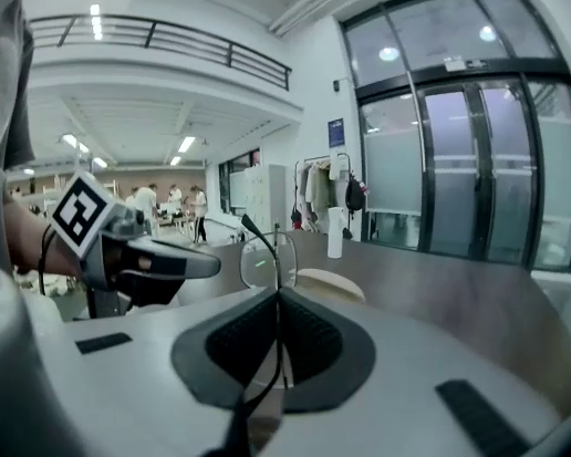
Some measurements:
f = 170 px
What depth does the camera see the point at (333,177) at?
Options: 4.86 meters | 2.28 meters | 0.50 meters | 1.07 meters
2.28 meters
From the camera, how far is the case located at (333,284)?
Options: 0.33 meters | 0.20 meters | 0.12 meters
0.33 meters
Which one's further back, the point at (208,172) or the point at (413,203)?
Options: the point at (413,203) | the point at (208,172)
the point at (208,172)
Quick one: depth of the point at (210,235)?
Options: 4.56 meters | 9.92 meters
4.56 meters
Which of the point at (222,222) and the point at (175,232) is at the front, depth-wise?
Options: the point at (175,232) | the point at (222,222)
the point at (175,232)
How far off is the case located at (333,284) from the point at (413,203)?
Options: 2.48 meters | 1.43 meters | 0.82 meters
2.48 meters
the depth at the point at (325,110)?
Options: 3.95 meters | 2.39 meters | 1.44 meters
2.39 meters
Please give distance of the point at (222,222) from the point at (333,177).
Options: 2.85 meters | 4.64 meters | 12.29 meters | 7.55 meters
4.64 meters
